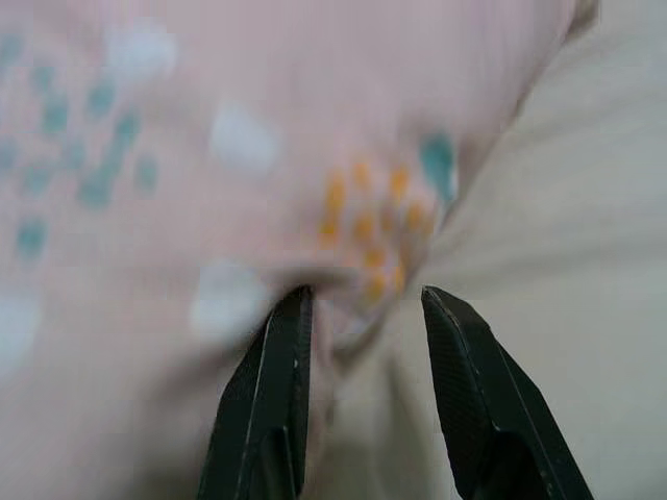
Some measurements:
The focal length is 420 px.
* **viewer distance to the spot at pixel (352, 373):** 7 inches.
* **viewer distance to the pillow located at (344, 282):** 4 inches.
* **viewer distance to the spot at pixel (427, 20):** 5 inches.
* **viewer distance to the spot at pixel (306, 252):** 4 inches.
